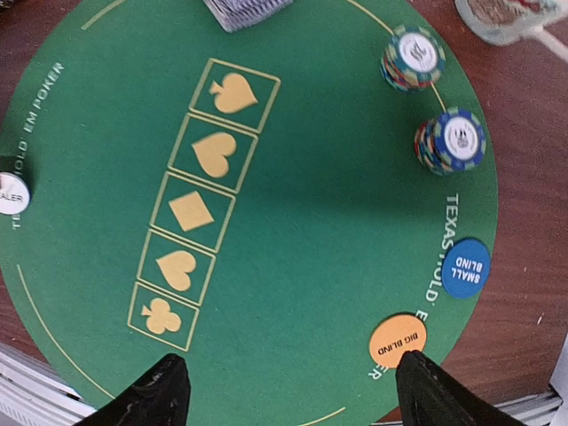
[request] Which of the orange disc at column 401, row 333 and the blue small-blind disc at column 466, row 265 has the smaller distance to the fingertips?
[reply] orange disc
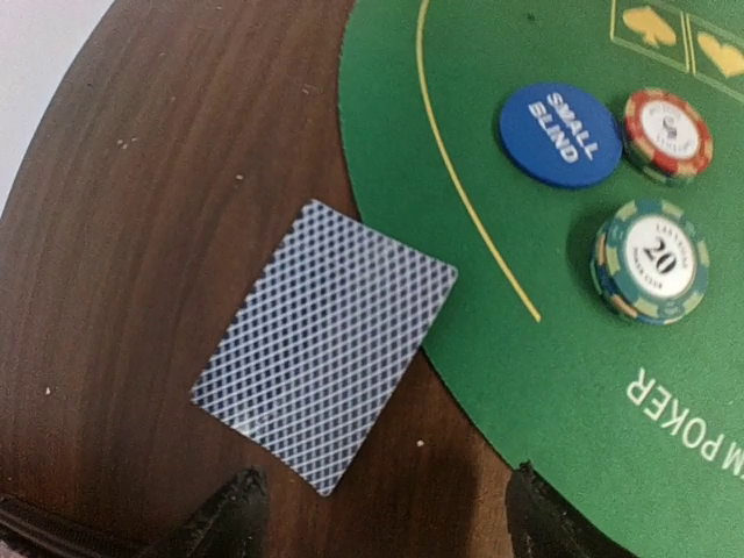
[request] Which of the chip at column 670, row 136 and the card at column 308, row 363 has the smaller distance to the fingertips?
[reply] card
